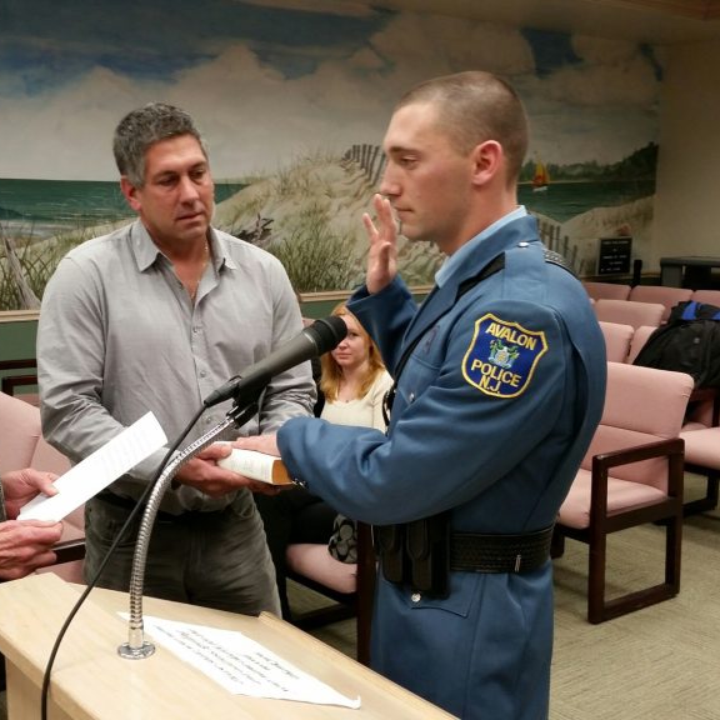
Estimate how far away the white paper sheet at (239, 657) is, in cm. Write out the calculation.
Edge pixels: (143, 617), (360, 707)
Actual size: about 28.6 cm
Size in the image = sqrt((360 - 143)^2 + (707 - 617)^2) = 235 px
Focal length: about 930 px
Distance = focal length * actual size / size in the image = 930 * 28.6 / 235 = 113.2 cm
